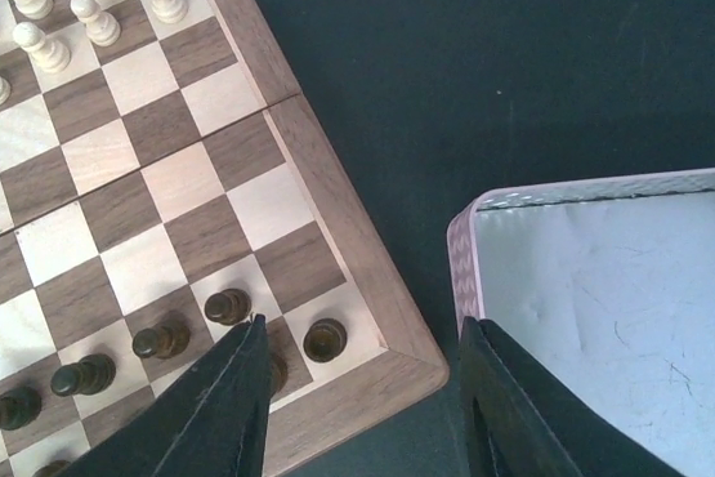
move to the small cream chessmen at <35, 3> in tool frame - 16 cm left; 4 cm up; 18 cm forward
the dark-brown pawn at <89, 377> lateral displacement relative to the gripper - 10 cm left
jaw tips to the dark-brown pawn at <89, 377> forward along the approach axis - 7 cm
